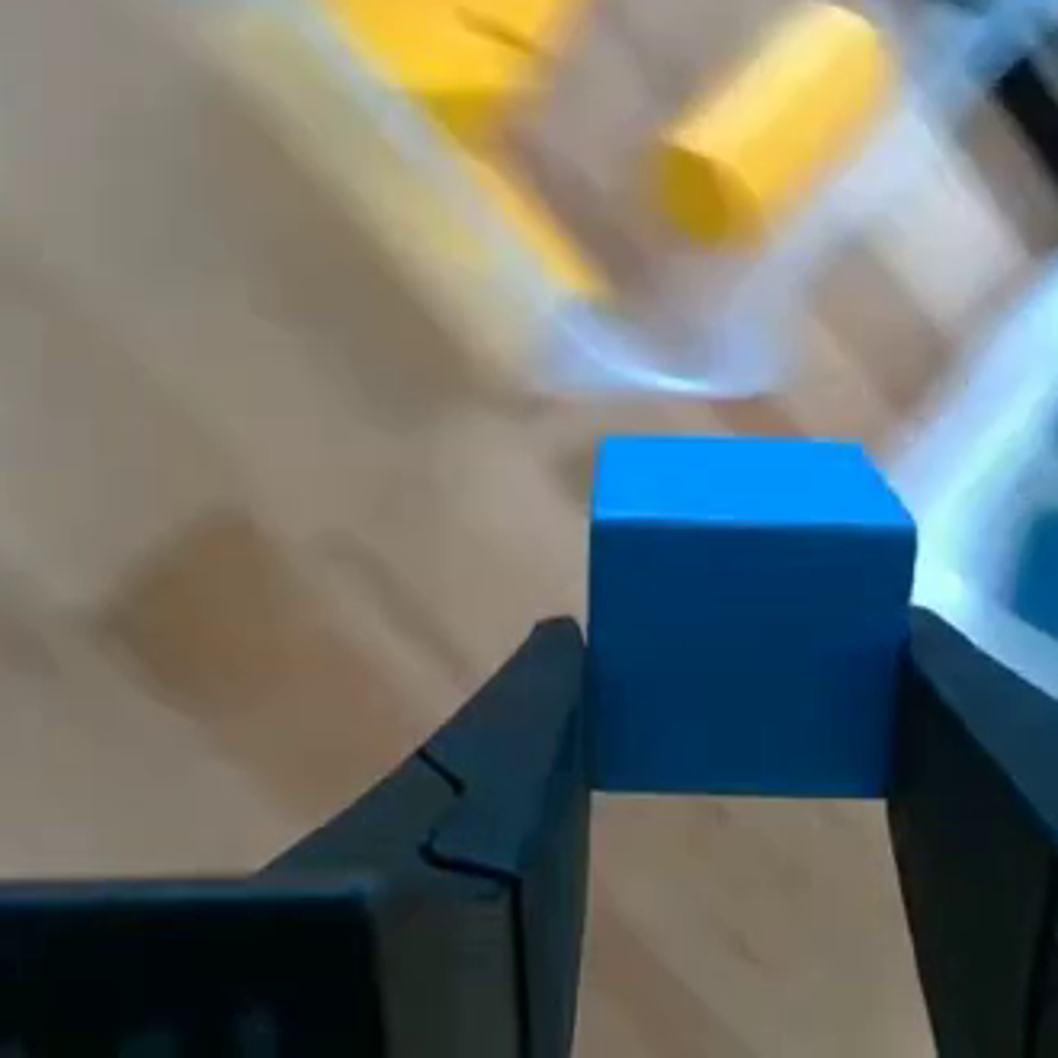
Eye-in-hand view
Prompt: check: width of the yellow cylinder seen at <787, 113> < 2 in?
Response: yes

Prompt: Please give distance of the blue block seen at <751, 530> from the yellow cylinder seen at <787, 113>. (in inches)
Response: 6.8

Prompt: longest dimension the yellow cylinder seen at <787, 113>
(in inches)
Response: 2.7

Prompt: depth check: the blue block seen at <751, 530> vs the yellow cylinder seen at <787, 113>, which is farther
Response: yellow cylinder

